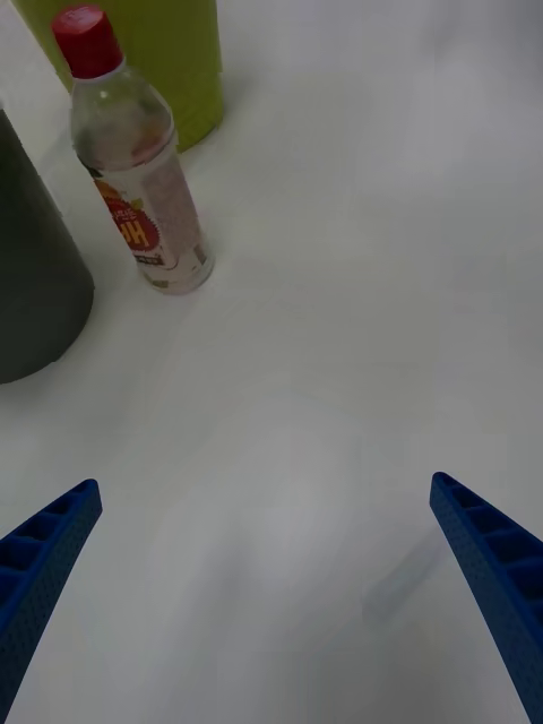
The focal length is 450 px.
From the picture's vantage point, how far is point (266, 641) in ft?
0.945

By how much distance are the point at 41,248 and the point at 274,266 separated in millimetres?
192

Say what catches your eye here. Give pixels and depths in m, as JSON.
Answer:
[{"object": "gray bin", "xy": [32, 277], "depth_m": 0.320}, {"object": "plastic bottle", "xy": [136, 164], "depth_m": 0.281}, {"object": "green bin", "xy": [158, 57], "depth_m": 0.391}]

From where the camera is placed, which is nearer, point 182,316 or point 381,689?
point 381,689

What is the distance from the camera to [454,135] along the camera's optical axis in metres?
0.458

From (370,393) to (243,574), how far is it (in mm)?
163

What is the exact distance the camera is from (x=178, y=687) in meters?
0.283

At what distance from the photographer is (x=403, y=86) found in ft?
1.630

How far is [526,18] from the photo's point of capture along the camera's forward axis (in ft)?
1.723

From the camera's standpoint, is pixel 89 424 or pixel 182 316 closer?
pixel 89 424

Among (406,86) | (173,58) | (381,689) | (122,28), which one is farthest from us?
(406,86)

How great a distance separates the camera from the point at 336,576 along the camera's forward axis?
0.300m

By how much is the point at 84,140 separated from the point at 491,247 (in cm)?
33.9

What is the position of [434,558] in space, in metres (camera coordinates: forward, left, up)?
(0.299, -0.112, -0.131)

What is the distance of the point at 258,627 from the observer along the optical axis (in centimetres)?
29.2

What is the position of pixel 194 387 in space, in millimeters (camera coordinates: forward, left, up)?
(367, 63, -19)

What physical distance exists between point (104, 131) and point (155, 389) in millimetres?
192

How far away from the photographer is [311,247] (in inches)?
16.34
